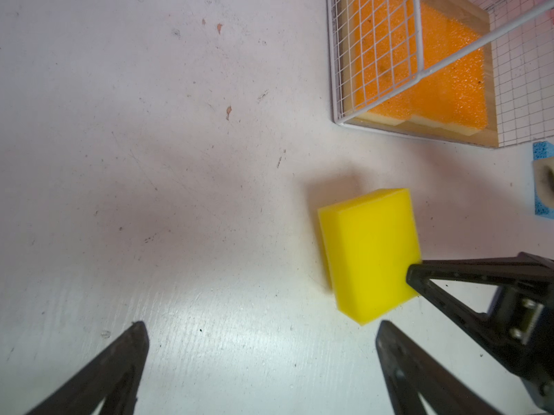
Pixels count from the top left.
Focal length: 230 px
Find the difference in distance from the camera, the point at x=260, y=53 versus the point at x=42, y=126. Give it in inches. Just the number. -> 2.7
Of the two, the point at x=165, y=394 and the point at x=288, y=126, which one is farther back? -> point at x=288, y=126
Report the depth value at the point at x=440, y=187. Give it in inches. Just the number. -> 12.2
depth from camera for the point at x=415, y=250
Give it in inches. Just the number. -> 8.0
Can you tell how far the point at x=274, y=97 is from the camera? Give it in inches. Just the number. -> 7.9
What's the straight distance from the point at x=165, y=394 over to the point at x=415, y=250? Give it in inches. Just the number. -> 8.4
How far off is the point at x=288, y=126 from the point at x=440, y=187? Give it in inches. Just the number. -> 8.9
